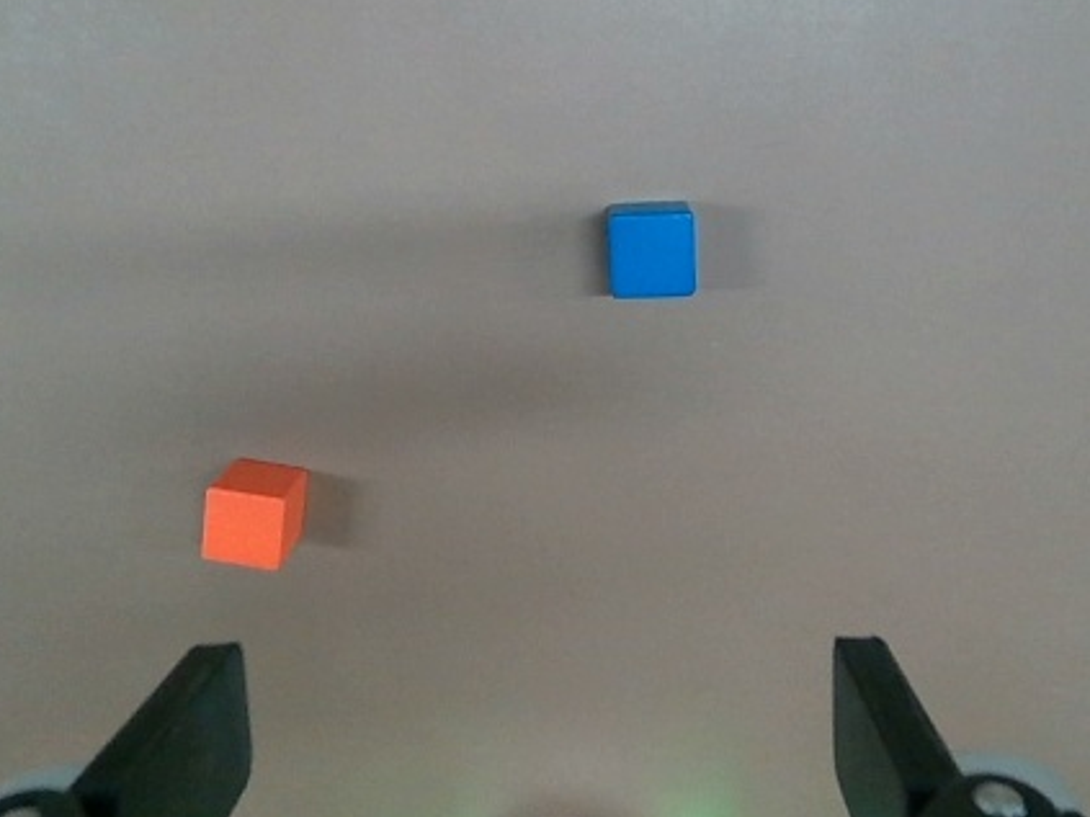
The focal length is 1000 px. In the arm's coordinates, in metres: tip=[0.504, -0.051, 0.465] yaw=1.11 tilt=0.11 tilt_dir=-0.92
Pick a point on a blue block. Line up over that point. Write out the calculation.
Blue block: at (648, 235)
Where the gripper would land: (616, 238)
Error right in the picture ≈ 0.018 m
Error up in the picture ≈ 0.001 m
Picture right, in the arm's axes = (cos(yaw), sin(yaw)) = (cos(1.11), sin(1.11)) = (0.445, 0.896)
Picture up, in the arm's axes = (-sin(yaw), cos(yaw)) = (-0.896, 0.445)
Move = error right × picture right + error up × picture up = 0.018 × (0.445, 0.896) + 0.001 × (-0.896, 0.445) = (0.007, 0.017) m
New position = tip + move = (0.504, -0.051) + (0.007, 0.017) = (0.511, -0.034) m
Distance to move = √(0.007² + 0.017²) = 0.018 m
Lined up before the move (within 0.02 m)? 0.018 < 0.02, so yes
